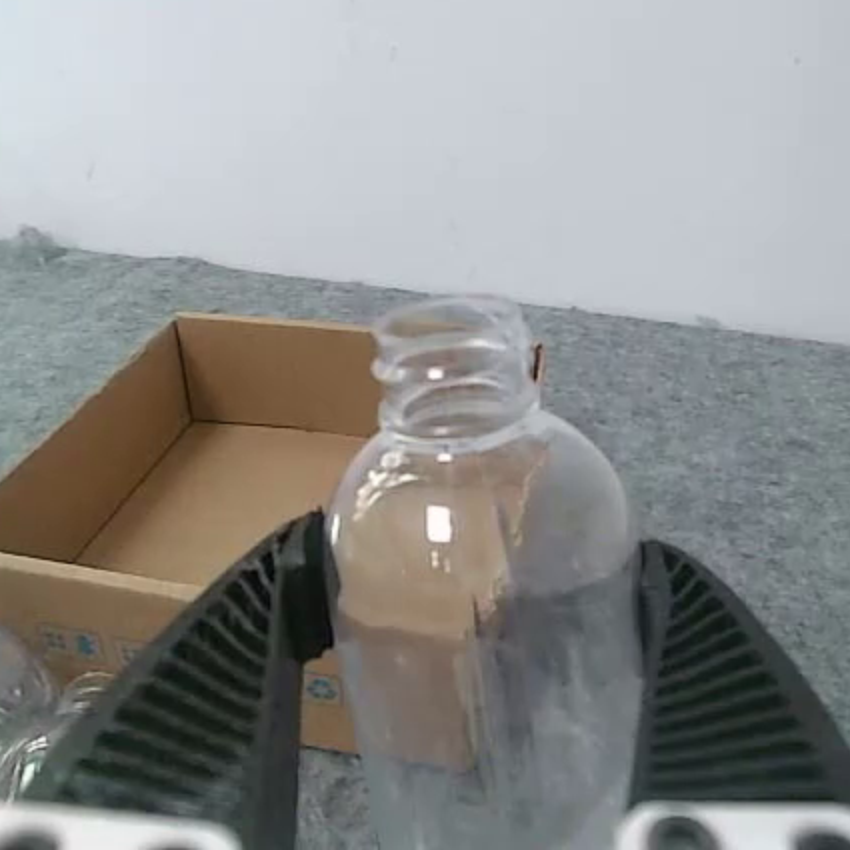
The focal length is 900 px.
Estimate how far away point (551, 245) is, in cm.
45.2
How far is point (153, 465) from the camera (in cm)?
34.6
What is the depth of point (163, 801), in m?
0.08
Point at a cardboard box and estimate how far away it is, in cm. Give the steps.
Position in the image: (49, 471)
Opposite edges: (12, 629), (342, 326)
Span in pixels = sqrt((342 - 12)^2 + (629 - 326)^2) = 448 px
Actual span ≈ 15.1 cm
Distance from the camera = focal length * actual span / span in pixels = 900 * 15.1 / 448 = 30.3 cm
